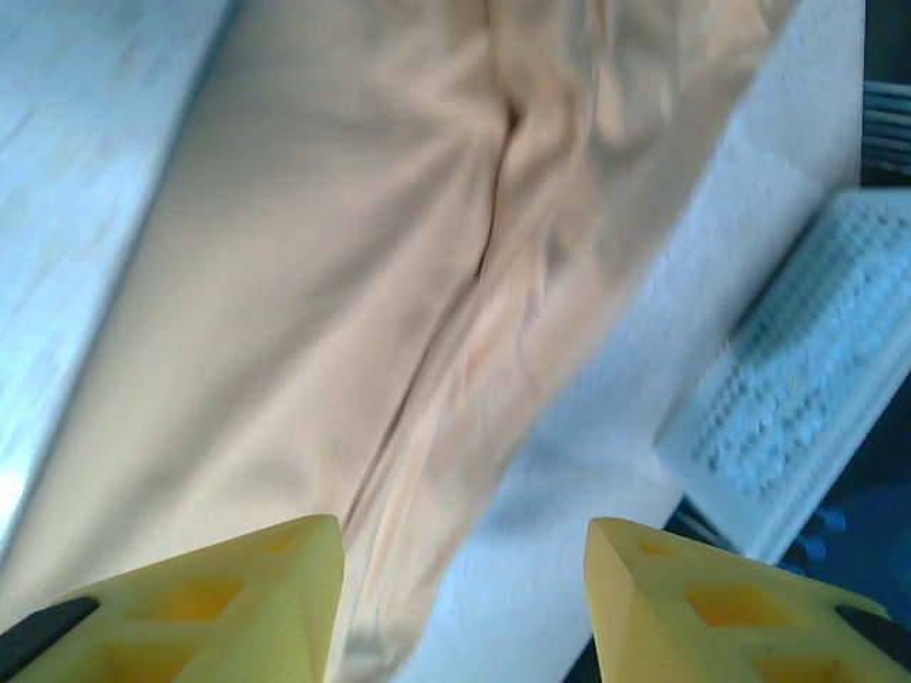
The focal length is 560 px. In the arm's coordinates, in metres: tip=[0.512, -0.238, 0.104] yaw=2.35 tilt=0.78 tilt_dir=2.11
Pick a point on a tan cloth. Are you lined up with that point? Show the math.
Tan cloth: pixel (422, 195)
Where the gripper would land, going straight down: (225, 319)
Gap right in the image ≈ 0.068 m
Gap up in the image ≈ 0.016 m
Image right, in the arm's axes = (cos(yaw), sin(yaw)) = (cos(2.35), sin(2.35)) = (-0.703, 0.711)
Image up, in the arm's axes = (-sin(yaw), cos(yaw)) = (-0.711, -0.703)
Move = gap right × image right + gap up × image up = 0.068 × (-0.703, 0.711) + 0.016 × (-0.711, -0.703) = (-0.059, 0.037) m
New position = tip + move = (0.512, -0.238) + (-0.059, 0.037) = (0.453, -0.201) m
Distance to move = √((-0.059)² + 0.037²) = 0.070 m
Lined up (within 0.02 m)? 0.070 ≥ 0.02, so no
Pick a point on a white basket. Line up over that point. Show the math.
White basket: pixel (776, 419)
Where the gripper would land, going straight down: (225, 319)
Gap right in the image ≈ 0.317 m
Gap up in the image ≈ -0.195 m
Image right, in the arm's axes = (cos(yaw), sin(yaw)) = (cos(2.35), sin(2.35)) = (-0.703, 0.711)
Image up, in the arm's axes = (-sin(yaw), cos(yaw)) = (-0.711, -0.703)
Move = gap right × image right + gap up × image up = 0.317 × (-0.703, 0.711) + (-0.195) × (-0.711, -0.703) = (-0.084, 0.362) m
New position = tip + move = (0.512, -0.238) + (-0.084, 0.362) = (0.428, 0.124) m
Distance to move = √((-0.084)² + 0.362²) = 0.372 m
Lined up before moving (within 0.02 m)? 0.372 ≥ 0.02, so no
